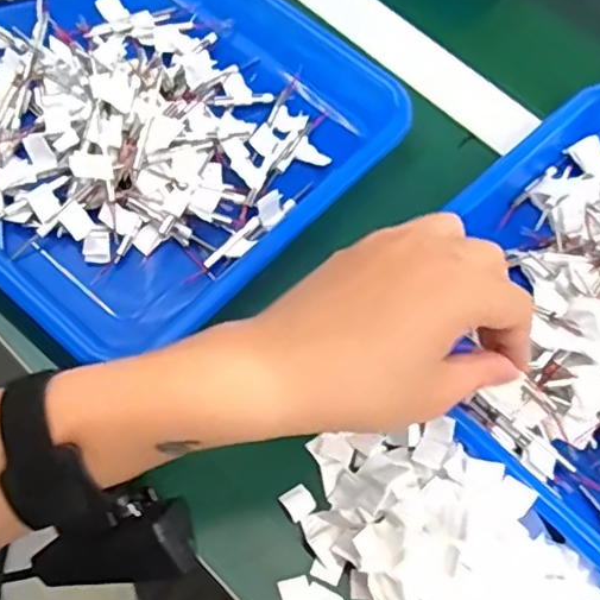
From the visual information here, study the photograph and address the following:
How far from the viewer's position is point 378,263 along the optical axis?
10.99 inches

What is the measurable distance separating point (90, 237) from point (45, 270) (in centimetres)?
3.2

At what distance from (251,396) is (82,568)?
123 mm

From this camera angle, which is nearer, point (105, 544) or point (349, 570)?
point (105, 544)

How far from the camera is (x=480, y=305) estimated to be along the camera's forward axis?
274 mm

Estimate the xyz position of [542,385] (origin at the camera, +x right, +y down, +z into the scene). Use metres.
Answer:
(0.119, 0.044, 0.365)

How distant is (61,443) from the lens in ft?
0.86

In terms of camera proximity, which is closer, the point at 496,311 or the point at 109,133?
the point at 496,311

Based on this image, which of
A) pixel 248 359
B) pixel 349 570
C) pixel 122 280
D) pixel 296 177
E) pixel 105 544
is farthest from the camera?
pixel 296 177

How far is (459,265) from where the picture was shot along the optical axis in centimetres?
27.4

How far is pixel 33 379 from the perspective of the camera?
0.28 metres

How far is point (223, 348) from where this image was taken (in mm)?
267

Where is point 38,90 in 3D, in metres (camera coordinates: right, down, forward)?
(-0.157, -0.124, 0.421)

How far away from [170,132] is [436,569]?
0.26 m

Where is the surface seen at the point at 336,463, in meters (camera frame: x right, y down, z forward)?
(0.018, 0.082, 0.348)

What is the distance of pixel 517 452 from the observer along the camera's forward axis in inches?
13.81

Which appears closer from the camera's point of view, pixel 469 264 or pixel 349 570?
pixel 469 264

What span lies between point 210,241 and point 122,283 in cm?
5.5

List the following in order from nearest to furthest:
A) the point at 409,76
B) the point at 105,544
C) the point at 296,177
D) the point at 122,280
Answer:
the point at 105,544, the point at 122,280, the point at 296,177, the point at 409,76

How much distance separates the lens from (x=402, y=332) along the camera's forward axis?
0.854 feet

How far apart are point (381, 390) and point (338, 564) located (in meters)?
0.11

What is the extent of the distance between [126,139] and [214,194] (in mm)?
56

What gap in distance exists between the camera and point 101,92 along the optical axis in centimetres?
39.5
